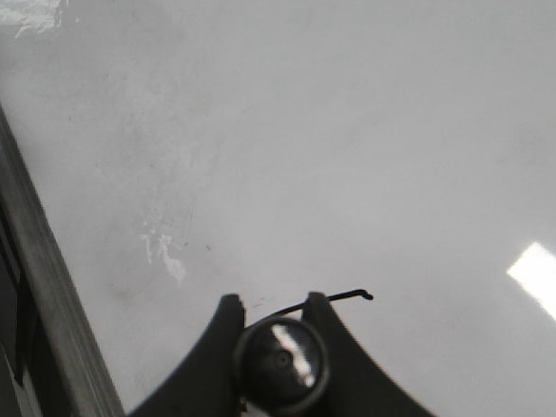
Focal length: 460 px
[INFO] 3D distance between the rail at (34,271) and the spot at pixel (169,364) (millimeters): 94
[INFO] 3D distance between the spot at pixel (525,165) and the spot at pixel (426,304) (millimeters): 82
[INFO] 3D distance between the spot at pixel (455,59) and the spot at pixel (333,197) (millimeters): 104
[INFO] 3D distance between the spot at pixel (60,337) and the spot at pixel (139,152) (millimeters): 112
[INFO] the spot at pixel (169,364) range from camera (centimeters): 21.7
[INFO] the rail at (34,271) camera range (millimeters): 249
